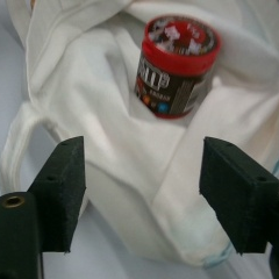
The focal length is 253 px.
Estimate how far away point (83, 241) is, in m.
0.183
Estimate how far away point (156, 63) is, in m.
0.205
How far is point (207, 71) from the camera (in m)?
0.210
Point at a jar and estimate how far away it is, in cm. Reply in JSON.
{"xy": [177, 66], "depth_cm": 19.8}
